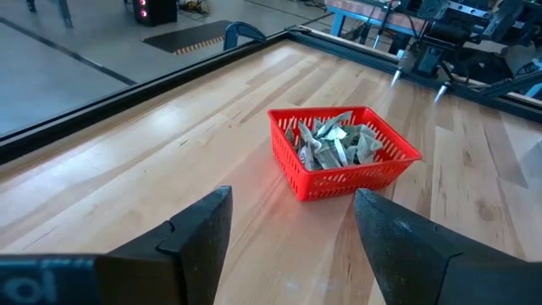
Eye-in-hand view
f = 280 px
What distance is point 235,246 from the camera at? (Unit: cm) 24.5 cm
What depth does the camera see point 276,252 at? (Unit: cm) 24.7 cm
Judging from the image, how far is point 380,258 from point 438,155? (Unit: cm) 39.6 cm
